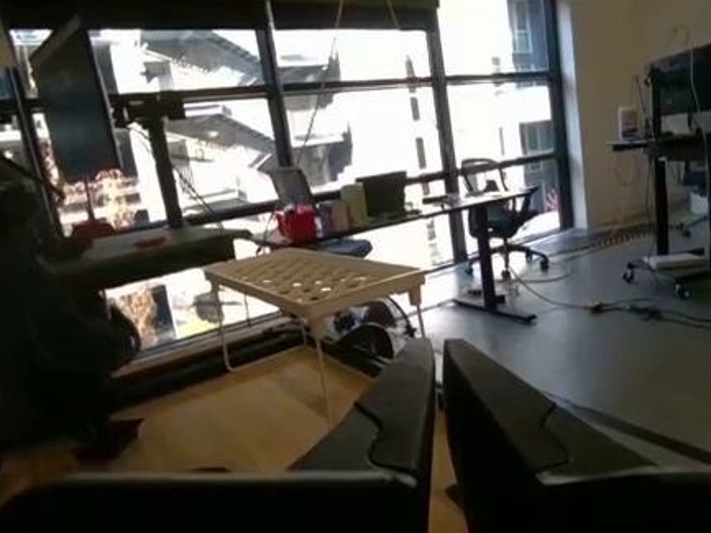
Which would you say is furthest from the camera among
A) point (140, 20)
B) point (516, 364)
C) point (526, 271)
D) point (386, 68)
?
point (526, 271)

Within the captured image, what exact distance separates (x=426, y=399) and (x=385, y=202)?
283.3cm

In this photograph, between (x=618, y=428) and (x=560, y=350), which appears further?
(x=560, y=350)

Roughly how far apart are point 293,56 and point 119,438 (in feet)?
11.203

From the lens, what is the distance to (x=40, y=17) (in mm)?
2865

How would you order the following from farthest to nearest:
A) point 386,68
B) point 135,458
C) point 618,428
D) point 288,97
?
point 386,68 → point 288,97 → point 618,428 → point 135,458

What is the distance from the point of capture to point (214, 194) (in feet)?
11.236

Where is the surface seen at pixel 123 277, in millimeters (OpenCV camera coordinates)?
(-492, 25, 1167)

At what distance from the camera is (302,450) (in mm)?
528

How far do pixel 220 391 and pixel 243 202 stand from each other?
9.544ft

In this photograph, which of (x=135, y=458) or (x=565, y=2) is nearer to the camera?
(x=135, y=458)

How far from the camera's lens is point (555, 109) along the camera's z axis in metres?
4.684

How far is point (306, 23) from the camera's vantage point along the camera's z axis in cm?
362.3

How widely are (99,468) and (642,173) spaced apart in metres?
5.252

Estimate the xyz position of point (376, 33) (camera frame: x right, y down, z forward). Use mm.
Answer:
(160, -1705, 3886)

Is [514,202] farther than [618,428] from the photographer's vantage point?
Yes

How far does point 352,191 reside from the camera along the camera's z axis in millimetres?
2754

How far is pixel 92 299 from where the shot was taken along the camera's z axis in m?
1.174

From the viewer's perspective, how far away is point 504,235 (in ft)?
12.799

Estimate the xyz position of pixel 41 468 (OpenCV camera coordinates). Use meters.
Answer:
(-0.332, 0.214, 0.582)

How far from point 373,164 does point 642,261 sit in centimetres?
207.7

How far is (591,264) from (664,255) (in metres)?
0.657

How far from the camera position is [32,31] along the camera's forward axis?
285.8cm
